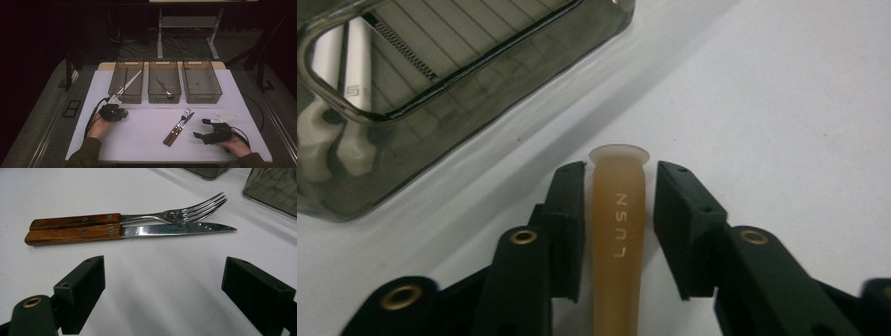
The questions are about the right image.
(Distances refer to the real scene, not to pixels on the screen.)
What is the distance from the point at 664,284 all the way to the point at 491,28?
0.132m

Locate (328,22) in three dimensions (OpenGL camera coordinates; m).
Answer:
(-0.117, 0.064, -0.133)

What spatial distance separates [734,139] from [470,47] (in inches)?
4.79

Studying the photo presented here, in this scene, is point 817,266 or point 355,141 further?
point 817,266

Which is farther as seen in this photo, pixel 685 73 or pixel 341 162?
pixel 685 73

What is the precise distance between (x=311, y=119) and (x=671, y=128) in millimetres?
113

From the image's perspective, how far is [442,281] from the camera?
100 mm

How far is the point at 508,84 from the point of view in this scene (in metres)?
0.112

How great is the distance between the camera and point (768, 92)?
0.134 m

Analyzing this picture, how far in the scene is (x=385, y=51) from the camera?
133mm

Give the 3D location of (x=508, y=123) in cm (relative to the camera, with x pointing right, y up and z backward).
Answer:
(-3.5, 1.8, -12.4)

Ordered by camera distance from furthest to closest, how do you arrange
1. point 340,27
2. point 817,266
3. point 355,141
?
point 340,27, point 817,266, point 355,141

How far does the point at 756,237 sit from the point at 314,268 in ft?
0.441

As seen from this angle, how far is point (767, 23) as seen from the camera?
0.150 m

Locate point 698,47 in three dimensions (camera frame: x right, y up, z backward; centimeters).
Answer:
(4.9, 5.7, -14.3)

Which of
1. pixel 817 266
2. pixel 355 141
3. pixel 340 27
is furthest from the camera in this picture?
pixel 340 27

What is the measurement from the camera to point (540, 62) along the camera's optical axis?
0.384 feet

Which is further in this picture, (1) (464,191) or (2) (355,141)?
(1) (464,191)

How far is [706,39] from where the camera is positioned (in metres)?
0.145

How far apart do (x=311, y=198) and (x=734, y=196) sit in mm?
136

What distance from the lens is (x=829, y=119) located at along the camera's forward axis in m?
0.129

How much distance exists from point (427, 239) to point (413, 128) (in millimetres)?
39

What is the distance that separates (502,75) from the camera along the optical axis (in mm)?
107
